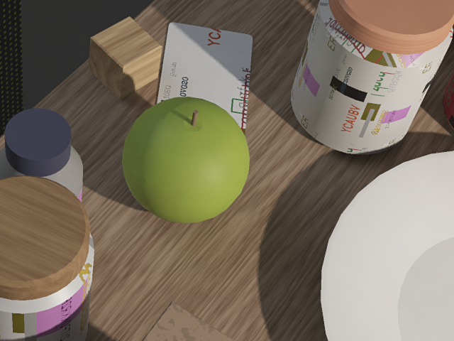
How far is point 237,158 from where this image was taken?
509mm

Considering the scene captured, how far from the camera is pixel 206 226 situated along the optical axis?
0.54m

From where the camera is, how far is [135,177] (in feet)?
1.67

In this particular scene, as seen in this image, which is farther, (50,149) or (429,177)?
(429,177)

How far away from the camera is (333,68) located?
53.8cm

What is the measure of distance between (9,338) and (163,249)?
4.68 inches

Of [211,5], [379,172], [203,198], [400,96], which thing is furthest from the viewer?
[211,5]

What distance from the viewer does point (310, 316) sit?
522 millimetres

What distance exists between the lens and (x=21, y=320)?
0.42 metres

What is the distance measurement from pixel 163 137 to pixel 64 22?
4.072 feet

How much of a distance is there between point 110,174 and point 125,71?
0.06 meters

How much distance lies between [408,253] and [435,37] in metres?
0.12

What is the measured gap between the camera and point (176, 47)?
616 mm

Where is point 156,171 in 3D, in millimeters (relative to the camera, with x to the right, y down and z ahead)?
(-36, 1, 499)

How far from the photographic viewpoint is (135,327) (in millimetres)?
503

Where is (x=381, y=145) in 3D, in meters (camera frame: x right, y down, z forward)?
(0.090, -0.014, 0.580)

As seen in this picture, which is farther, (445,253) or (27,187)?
(445,253)
